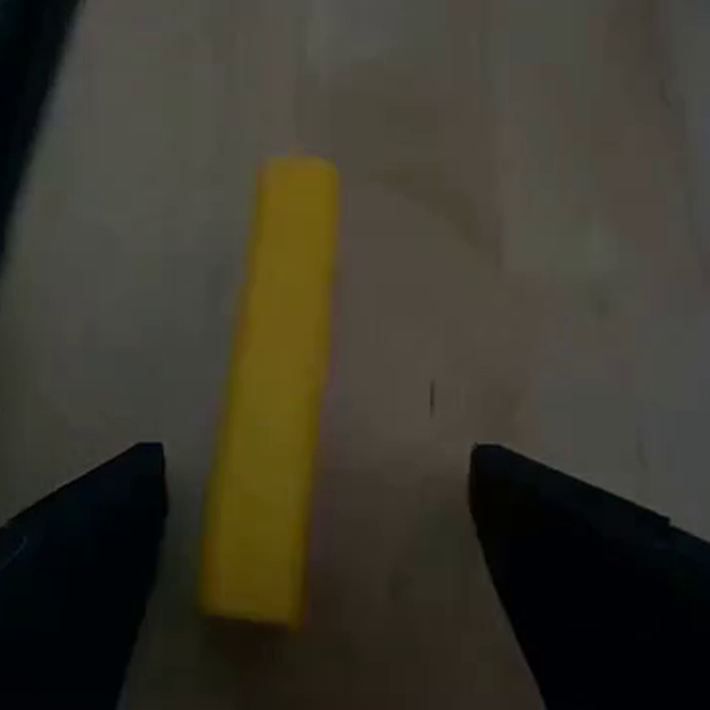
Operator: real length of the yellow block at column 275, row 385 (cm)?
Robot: 8.0
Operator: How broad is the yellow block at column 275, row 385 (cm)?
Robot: 1.5
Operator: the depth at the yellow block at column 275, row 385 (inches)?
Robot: 4.0
